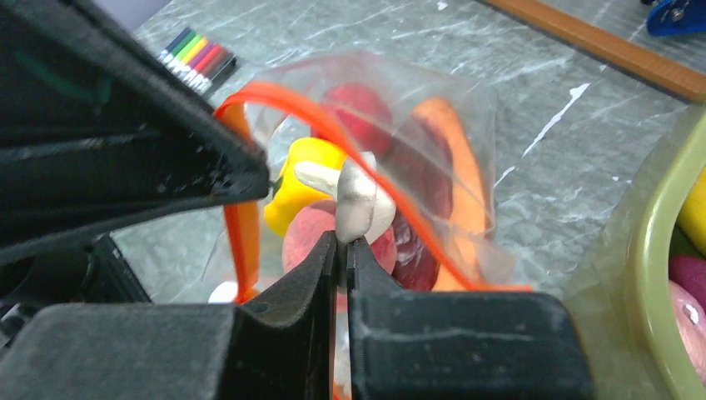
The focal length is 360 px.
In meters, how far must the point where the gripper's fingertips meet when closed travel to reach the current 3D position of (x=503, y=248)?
0.192

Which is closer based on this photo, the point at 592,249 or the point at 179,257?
the point at 592,249

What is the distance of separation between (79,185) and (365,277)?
76 millimetres

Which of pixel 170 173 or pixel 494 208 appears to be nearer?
pixel 170 173

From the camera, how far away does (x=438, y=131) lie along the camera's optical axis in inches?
12.77

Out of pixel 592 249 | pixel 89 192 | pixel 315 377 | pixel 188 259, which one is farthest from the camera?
pixel 188 259

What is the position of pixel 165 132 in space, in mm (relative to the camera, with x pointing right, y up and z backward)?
(-50, 17, -92)

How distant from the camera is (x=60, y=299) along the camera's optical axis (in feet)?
1.068

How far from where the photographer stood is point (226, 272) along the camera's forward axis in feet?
1.090

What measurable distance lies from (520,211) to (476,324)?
0.980 feet

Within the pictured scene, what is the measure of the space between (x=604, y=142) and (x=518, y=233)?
115 mm

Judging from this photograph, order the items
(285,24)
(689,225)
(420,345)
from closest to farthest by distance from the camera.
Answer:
1. (420,345)
2. (689,225)
3. (285,24)

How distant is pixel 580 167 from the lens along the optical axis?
0.308m

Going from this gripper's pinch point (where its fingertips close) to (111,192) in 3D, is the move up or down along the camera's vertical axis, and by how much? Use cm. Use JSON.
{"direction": "up", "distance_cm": 2.0}

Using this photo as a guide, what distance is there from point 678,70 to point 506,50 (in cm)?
14.4

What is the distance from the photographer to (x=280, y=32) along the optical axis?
43.9cm

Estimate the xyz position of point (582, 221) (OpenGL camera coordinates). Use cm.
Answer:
(18.1, -1.9, -29.1)

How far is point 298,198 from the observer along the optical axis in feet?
0.871

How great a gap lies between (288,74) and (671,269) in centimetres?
36.9

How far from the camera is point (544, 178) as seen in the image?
0.310 m

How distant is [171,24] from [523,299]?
1.906 ft

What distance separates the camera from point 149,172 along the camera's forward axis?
0.095 metres

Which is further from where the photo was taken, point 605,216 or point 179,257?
point 179,257

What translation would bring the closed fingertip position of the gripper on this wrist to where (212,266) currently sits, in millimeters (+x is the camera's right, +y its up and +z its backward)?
(-132, -45, -188)

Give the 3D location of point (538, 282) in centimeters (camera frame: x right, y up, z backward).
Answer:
(13.9, -6.5, -28.0)

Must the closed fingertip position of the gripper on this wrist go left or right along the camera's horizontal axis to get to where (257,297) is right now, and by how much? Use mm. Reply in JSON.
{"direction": "left", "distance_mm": 18}

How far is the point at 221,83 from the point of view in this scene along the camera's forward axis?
0.425 meters
